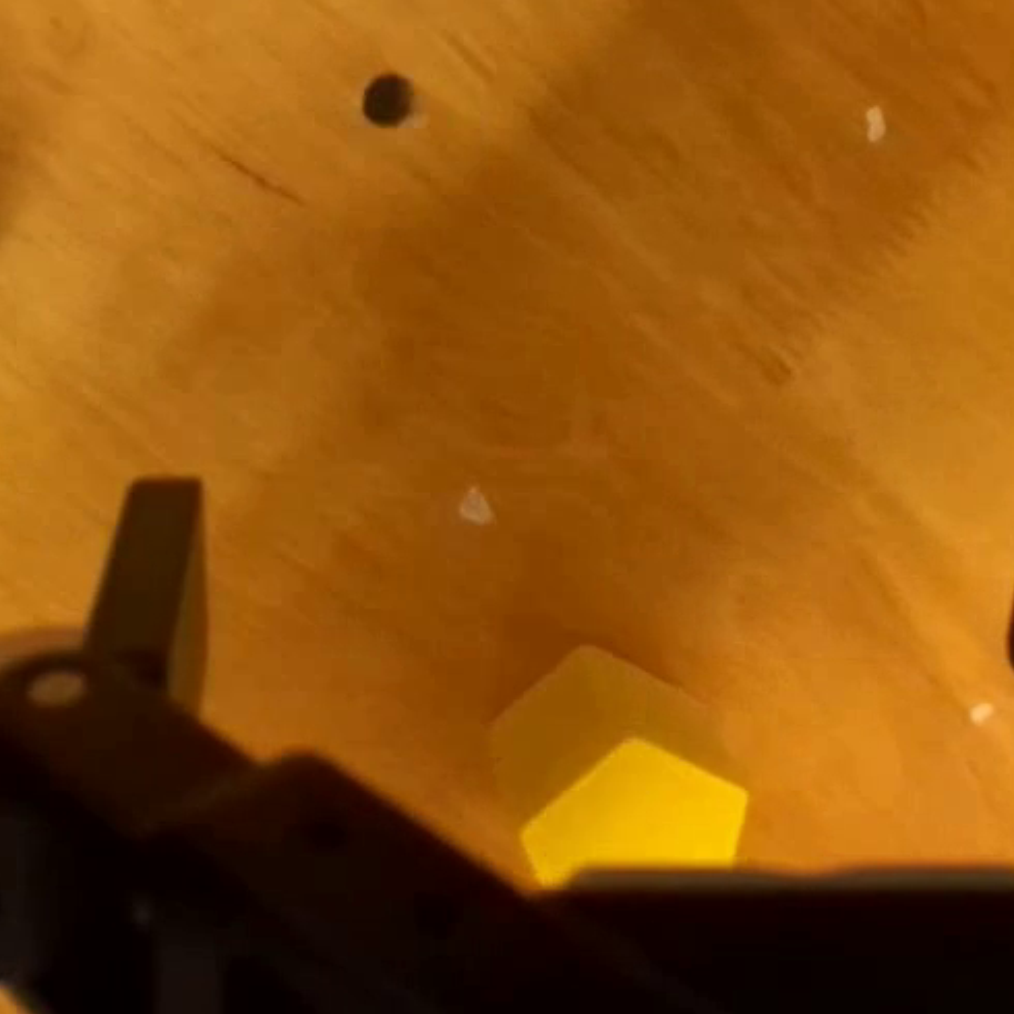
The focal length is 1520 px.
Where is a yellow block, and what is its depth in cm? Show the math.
Position in the image: (619, 795)
Edges: (496, 774), (720, 749)
Size in pixels = √((720 - 496)² + (774 - 749)²) = 225 px
Real size ≈ 4.2 cm
Depth = focal length · real size / size in pixels = 1520 · 4.2 / 225 = 28.4 cm
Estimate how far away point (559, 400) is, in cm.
28.7
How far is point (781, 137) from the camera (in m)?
0.277
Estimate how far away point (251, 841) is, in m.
0.089
